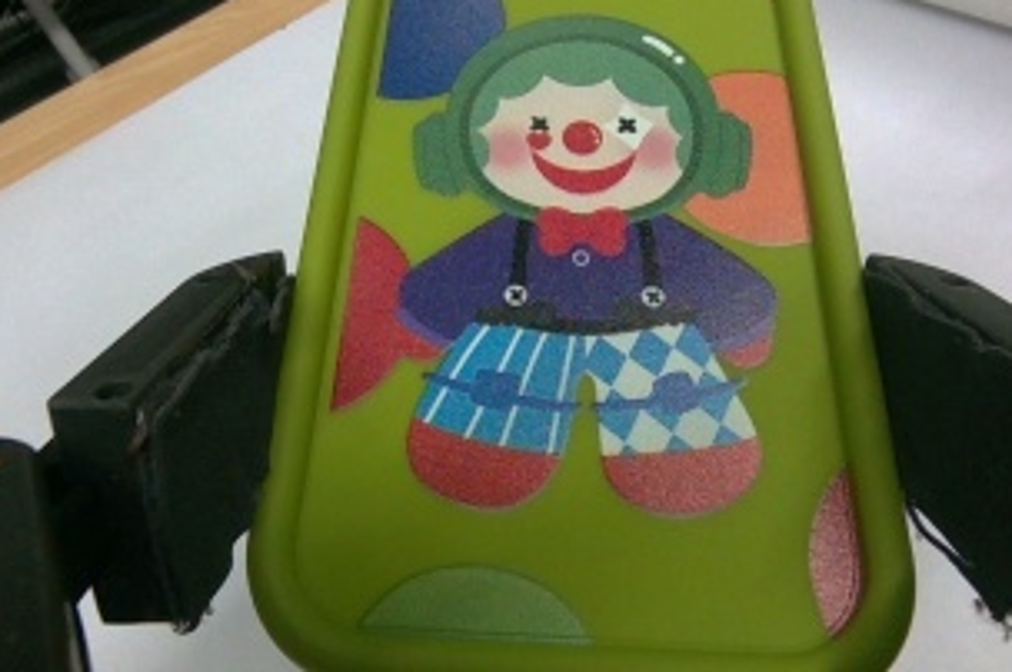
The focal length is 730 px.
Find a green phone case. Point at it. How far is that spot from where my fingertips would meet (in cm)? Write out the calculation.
Where the fingertips would meet: pixel (563, 321), depth ≈ 11.4 cm
Green phone case: pixel (584, 487), depth ≈ 8.0 cm
Ahead = object depth − fingertip depth = 8.0 − 11.4 = -3.4 cm
Right of the fingertips ≈ -0.1 cm
Down from the fingertips ≈ 1.6 cm
Straight-line distance = √(ahead² + right² + down²) = √((-3.4)² + (-0.1)² + 1.6²) = 3.8 cm
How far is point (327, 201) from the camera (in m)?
0.094
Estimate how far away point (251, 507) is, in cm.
7.8
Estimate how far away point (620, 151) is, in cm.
9.7
